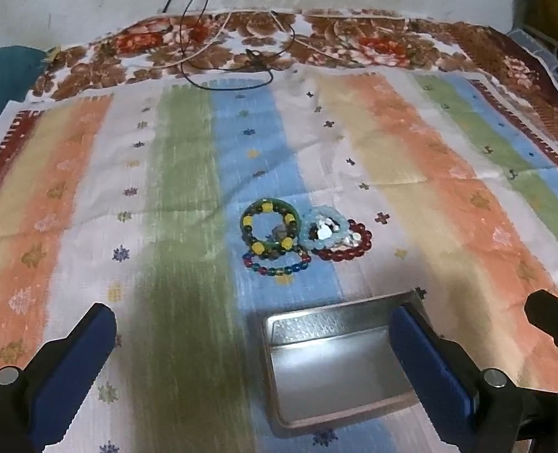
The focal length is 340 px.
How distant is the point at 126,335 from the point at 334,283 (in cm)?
22.6

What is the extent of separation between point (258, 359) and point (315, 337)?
57 mm

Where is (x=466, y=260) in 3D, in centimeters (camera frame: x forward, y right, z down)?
(38.5, 24.2, 4.5)

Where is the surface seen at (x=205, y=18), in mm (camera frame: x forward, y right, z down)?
(830, -206, -605)

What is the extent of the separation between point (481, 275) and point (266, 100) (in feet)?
1.607

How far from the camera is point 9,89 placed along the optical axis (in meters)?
0.588

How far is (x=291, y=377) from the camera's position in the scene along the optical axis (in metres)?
0.288

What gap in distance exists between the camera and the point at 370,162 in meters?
0.502

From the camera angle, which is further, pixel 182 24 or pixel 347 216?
pixel 182 24

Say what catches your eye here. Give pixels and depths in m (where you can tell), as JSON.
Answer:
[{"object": "striped cloth", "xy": [55, 209], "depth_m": 0.413}, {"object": "shiny metal tin", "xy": [334, 373], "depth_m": 0.292}, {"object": "red bracelet", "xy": [348, 244]}]

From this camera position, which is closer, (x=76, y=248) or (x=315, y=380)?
(x=315, y=380)

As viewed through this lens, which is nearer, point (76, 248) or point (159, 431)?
point (159, 431)

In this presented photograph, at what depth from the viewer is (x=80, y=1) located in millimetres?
699

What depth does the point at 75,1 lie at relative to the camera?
693 mm

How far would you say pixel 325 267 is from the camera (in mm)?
377

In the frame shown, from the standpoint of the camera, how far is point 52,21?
2.323 ft

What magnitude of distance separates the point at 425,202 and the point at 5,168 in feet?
2.390

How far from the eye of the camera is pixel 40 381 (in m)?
0.062
